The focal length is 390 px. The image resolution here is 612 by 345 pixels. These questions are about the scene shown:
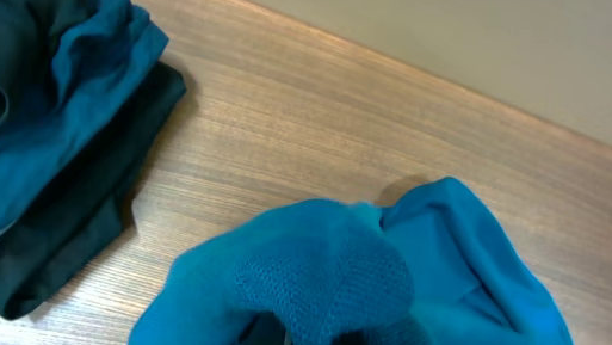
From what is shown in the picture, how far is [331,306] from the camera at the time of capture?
0.079 m

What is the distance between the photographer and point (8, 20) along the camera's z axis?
10.24 inches

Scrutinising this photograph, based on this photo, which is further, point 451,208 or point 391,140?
point 391,140

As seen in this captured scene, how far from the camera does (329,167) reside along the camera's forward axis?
0.448 metres

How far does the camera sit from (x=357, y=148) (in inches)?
18.34

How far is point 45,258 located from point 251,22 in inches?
13.29

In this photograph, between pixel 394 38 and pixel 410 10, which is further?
pixel 394 38

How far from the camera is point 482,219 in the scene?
17.11 inches

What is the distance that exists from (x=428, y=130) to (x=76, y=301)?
0.430 meters

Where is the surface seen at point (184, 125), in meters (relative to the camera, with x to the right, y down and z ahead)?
(-0.130, -0.050, 0.415)

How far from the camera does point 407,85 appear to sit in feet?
1.695

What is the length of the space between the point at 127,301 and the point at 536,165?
535 millimetres

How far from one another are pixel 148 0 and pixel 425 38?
0.338m

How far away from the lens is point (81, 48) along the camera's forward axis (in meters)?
0.296

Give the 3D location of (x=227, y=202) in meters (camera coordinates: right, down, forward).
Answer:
(-0.081, 0.031, 0.403)

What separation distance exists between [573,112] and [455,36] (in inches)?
9.01

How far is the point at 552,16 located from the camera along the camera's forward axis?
1.317ft

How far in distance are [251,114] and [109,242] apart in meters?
0.196

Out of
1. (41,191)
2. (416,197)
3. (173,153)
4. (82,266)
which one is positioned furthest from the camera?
(416,197)

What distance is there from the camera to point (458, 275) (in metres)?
0.424

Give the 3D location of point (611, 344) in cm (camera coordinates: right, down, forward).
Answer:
(38.3, 21.6, 47.9)

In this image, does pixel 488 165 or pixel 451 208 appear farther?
pixel 488 165

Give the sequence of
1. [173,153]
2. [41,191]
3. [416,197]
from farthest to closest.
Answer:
1. [416,197]
2. [173,153]
3. [41,191]
